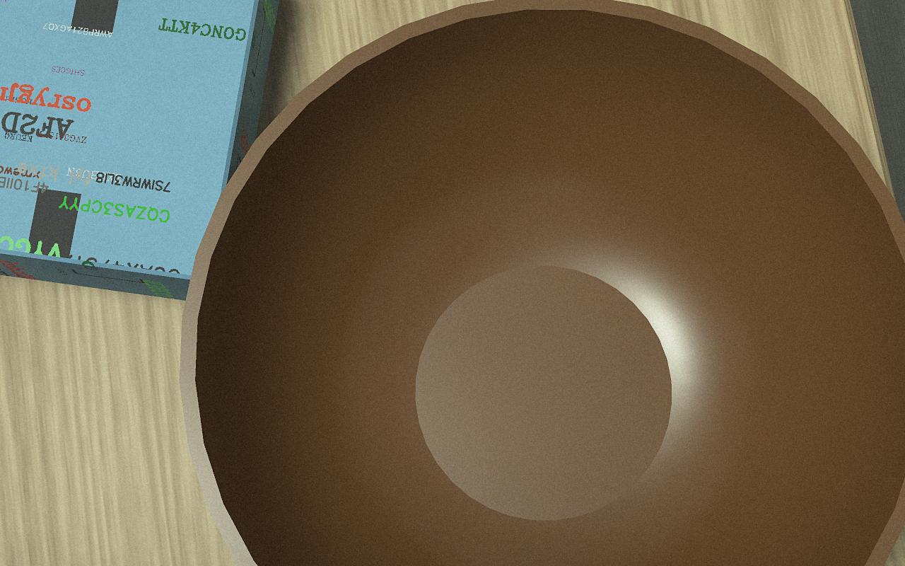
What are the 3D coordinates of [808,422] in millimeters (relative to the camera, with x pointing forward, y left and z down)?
(344, -74, 29)

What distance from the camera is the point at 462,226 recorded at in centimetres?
36.8

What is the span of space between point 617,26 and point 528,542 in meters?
0.112

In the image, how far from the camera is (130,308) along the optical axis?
0.372 m

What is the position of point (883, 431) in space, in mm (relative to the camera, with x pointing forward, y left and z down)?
(322, -84, 29)

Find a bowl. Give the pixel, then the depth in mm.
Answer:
(551, 308), 368 mm

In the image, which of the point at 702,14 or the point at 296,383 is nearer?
the point at 296,383

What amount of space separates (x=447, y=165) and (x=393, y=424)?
0.058m

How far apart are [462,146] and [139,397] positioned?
91 mm

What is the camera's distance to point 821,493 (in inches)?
13.13

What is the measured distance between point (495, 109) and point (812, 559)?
0.114 metres

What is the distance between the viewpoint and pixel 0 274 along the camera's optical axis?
0.372 m

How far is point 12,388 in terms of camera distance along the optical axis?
368 millimetres

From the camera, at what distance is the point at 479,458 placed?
1.184 ft

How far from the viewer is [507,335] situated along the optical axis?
36.7 cm

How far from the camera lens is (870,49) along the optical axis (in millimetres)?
868

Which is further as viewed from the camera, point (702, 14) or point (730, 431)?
point (702, 14)
